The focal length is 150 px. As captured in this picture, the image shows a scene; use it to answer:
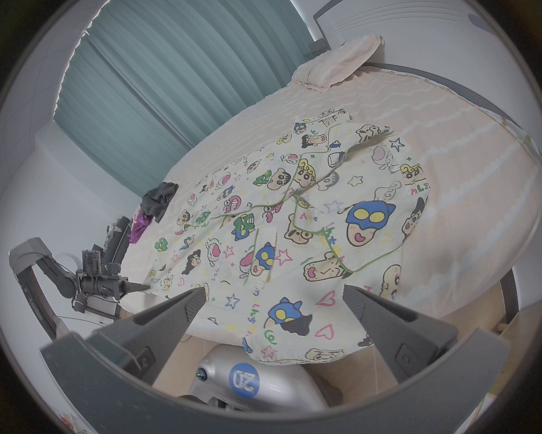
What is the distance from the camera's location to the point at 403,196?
13.5cm

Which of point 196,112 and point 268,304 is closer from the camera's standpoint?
point 268,304

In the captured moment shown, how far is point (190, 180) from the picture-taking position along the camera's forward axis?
25.95 inches

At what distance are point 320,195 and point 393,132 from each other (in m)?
0.178

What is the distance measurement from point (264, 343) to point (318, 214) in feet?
0.604

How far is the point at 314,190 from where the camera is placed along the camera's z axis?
0.224 metres

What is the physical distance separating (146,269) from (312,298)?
0.600 meters

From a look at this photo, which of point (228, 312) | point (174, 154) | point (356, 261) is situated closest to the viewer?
point (356, 261)

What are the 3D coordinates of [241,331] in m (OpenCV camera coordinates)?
(-0.039, 0.155, 0.166)

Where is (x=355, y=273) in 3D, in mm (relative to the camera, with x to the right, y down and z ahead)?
(89, 58, 134)

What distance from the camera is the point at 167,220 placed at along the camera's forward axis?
54.1 centimetres

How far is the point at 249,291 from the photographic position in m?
0.190

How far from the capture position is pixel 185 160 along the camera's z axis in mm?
1169

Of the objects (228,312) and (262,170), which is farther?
(262,170)

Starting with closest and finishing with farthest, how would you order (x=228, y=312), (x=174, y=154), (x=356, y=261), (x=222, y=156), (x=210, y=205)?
1. (x=356, y=261)
2. (x=228, y=312)
3. (x=210, y=205)
4. (x=222, y=156)
5. (x=174, y=154)

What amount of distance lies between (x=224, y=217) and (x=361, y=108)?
43.1 cm

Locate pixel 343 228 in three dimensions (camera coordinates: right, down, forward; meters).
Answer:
(0.074, 0.011, 0.139)

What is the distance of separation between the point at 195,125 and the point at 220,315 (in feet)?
6.077

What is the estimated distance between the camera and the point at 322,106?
386mm

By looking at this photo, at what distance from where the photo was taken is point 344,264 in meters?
0.135

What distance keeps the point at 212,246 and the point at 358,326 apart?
0.268m

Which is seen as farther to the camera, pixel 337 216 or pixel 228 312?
pixel 228 312

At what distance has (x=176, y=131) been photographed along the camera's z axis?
138.4 centimetres
